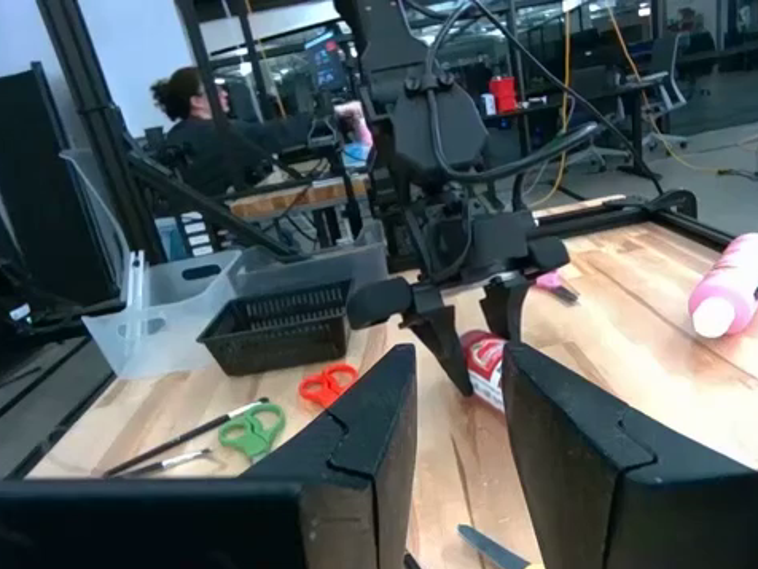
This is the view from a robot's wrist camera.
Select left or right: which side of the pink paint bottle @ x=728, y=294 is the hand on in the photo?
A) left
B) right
A
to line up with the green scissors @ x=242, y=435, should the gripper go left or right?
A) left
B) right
A
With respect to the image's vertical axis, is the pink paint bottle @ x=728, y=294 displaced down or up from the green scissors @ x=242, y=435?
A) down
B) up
B
